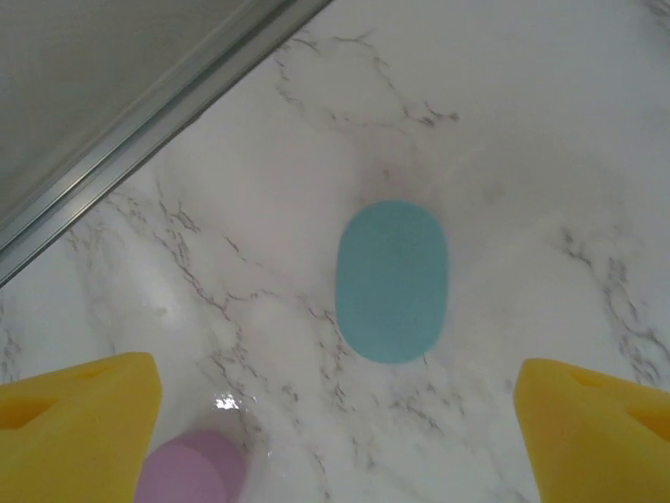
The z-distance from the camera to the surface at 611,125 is 15.8 centimetres.
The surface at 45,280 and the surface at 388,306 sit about 17.0 centimetres from each other.
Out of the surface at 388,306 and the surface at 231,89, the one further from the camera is the surface at 231,89.
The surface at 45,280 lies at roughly 20.0 centimetres from the camera.
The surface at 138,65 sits 20.1 centimetres from the camera.
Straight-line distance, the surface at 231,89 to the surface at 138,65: 5.4 centimetres.
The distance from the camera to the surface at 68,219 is 20.3 centimetres.
